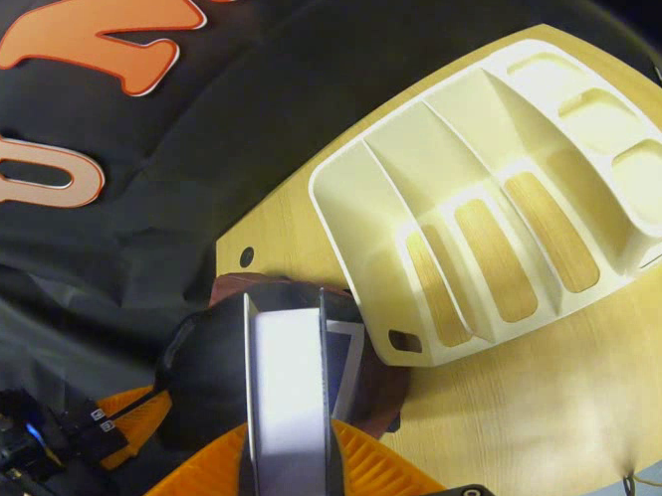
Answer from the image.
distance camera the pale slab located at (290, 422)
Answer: approximately 109 mm
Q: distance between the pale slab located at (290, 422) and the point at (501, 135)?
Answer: approximately 386 mm
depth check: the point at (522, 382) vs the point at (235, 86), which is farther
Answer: the point at (235, 86)
